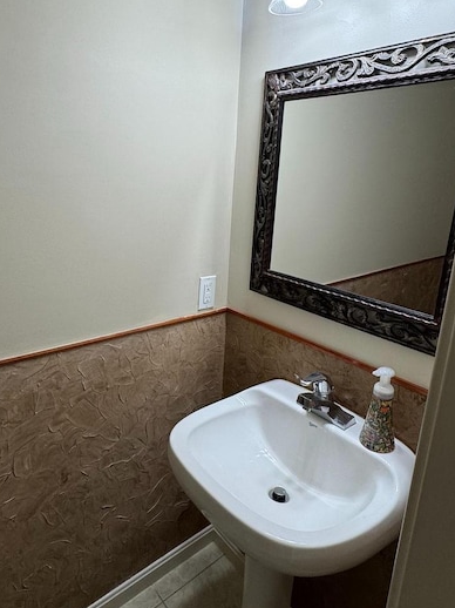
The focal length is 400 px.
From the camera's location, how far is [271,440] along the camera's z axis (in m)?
1.24

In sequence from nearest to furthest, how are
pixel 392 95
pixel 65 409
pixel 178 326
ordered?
pixel 392 95 → pixel 65 409 → pixel 178 326

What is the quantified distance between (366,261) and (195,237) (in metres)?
0.52

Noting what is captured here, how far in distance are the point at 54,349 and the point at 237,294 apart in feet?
2.06

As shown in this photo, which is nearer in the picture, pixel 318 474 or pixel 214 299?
pixel 318 474

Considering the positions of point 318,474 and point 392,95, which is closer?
point 392,95

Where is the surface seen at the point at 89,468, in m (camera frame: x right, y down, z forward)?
(-0.42, 0.49, 1.23)

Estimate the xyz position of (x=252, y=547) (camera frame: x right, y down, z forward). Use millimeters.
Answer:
(45, 466, 823)

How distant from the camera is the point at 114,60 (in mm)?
956

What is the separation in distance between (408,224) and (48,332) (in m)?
0.97

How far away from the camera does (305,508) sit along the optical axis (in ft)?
3.59

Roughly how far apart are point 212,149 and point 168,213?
0.26 metres

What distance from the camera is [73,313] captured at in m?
1.08

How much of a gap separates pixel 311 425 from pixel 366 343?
28cm

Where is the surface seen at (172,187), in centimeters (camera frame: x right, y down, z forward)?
(-17, -36, 117)

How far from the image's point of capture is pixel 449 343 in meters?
0.38

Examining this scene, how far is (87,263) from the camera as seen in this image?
3.49 feet

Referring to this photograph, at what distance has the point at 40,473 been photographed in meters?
1.13

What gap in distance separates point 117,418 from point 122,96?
0.94 m

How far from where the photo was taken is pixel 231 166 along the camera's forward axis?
1301mm

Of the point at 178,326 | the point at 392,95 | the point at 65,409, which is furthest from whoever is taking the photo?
the point at 178,326

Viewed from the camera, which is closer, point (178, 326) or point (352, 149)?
point (352, 149)

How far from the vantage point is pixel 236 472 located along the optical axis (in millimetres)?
1130
